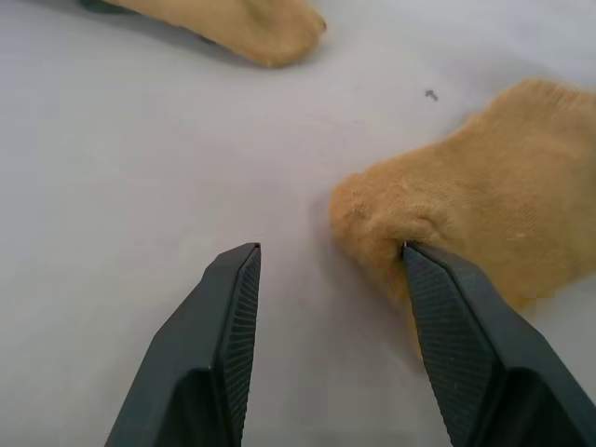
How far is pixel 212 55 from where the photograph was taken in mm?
171

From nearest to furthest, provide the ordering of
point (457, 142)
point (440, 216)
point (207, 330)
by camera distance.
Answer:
1. point (207, 330)
2. point (440, 216)
3. point (457, 142)

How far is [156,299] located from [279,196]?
52 millimetres

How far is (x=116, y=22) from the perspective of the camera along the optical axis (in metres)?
0.170

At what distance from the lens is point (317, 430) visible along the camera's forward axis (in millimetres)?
86

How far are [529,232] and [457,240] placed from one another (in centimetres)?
3.3

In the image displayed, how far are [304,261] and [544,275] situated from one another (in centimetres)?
8.4

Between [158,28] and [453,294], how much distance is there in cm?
17.8

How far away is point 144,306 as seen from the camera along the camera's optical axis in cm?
9.6

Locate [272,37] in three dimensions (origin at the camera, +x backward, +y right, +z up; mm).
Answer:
(-173, -13, 89)

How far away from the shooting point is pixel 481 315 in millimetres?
66

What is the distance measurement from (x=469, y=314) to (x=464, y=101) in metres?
0.149

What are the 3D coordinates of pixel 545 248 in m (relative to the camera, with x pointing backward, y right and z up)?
(-0.127, 0.086, -0.008)

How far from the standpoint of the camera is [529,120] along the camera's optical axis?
0.161 metres

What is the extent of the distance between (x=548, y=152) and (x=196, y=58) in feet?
0.517

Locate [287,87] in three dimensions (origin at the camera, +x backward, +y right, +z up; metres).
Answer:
(-0.167, -0.005, 0.063)

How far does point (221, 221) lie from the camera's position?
11.8 cm

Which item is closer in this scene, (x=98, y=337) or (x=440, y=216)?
(x=98, y=337)

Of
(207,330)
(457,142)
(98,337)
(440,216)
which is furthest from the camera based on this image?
(457,142)

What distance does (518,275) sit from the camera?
0.403 ft

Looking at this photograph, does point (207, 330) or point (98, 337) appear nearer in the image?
point (207, 330)

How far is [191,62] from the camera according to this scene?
0.540 feet

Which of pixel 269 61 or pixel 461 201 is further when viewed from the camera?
pixel 269 61
